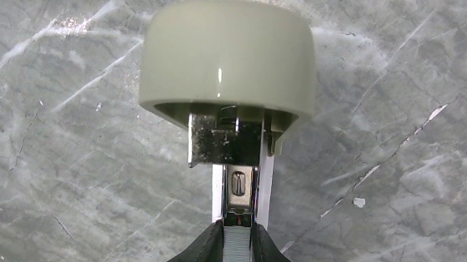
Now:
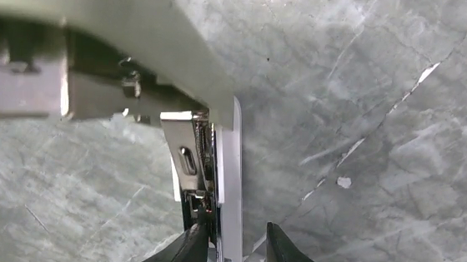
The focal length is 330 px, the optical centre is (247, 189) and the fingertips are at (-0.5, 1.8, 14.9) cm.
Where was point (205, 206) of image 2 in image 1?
[240, 222]
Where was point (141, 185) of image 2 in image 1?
[172, 200]
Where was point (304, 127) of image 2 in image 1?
[328, 153]
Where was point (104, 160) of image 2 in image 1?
[139, 176]
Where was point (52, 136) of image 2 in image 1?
[89, 151]
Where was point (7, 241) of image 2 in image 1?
[30, 249]
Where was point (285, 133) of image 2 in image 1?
[311, 158]
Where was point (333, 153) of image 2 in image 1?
[351, 176]
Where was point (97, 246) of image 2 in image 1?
[122, 255]
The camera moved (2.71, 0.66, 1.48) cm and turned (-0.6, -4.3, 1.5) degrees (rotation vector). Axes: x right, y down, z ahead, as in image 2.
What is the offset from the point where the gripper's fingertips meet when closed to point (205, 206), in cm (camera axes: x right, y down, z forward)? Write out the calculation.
Match in image 1: (240, 222)
Lens distortion: small
With the camera's turn undone = (240, 222) rotated by (0.6, 4.3, -1.5) degrees = (266, 218)
Parallax in x = 266 − 205 = 61 px
Pixels from centre = 266 − 247 = 19 px
Depth = (focal length × move right − pixels from centre × move ahead) ÷ parallax = (330 × 2.71 − 19 × 1.48) ÷ 61 = (894.3 − 28.12) ÷ 61 = 866.18 ÷ 61 = 14.2 cm
Right of the camera = (x − centre x) × depth ÷ focal length = (205 − 247) × 14.2 ÷ 330 = -1.8 cm
Down from the camera = (y − centre y) × depth ÷ focal length = (206 − 189) × 14.2 ÷ 330 = 0.7 cm
From the fingertips = (right, down, depth) − fingertips = (-1.8, 0.7, 14.2) − (-0.5, 1.8, 14.9) = (-1.3, -1.1, -0.7) cm
If I closed now, would that point be between the fingertips? maybe
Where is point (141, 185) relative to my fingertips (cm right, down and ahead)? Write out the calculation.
Match in image 1: (172, 200)
Lens distortion: small
With the camera's turn undone = (172, 200) rotated by (0.6, 4.3, -1.5) degrees = (198, 198)
Parallax in x = 198 − 141 = 57 px
Pixels from centre = 198 − 247 = -49 px
Depth = (focal length × move right − pixels from centre × move ahead) ÷ parallax = (330 × 2.71 − (-49) × 1.48) ÷ 57 = (894.3 − (-72.52)) ÷ 57 = 966.82 ÷ 57 = 17.0 cm
Right of the camera = (x − centre x) × depth ÷ focal length = (141 − 247) × 17.0 ÷ 330 = -5.5 cm
Down from the camera = (y − centre y) × depth ÷ focal length = (185 − 189) × 17.0 ÷ 330 = -0.2 cm
From the fingertips = (right, down, depth) − fingertips = (-5.5, -0.2, 17.0) − (-0.5, 1.8, 14.9) = (-5.0, -2.0, 2.1) cm
If I closed now, would that point be between the fingertips? no
